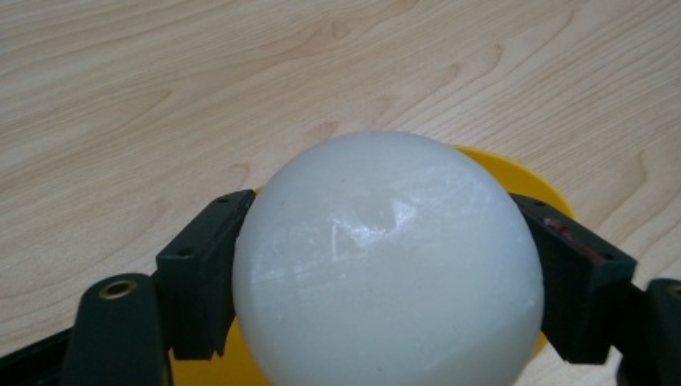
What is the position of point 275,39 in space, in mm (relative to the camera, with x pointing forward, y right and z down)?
(207, -39, -92)

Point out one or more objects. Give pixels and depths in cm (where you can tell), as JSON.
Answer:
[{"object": "yellow dish", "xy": [513, 172], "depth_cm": 11.1}, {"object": "smooth white ball", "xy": [386, 266]}]

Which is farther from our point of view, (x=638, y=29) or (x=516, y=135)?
(x=638, y=29)

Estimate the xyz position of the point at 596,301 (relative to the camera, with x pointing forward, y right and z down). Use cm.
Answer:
(6.6, 4.9, 2.1)

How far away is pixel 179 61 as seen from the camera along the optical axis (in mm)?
197

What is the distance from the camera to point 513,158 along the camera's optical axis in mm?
180

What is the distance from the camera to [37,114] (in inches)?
7.05

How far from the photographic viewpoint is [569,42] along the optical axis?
216 mm

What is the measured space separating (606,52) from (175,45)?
0.855 ft

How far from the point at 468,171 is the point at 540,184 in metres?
0.038

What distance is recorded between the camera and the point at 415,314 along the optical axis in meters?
0.063

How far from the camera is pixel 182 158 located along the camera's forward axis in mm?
172

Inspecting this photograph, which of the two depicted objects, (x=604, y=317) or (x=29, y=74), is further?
(x=29, y=74)

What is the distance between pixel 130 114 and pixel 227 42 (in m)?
0.068

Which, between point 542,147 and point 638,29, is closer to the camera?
point 542,147

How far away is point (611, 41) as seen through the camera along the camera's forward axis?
21.8 cm

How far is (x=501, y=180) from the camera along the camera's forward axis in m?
0.115
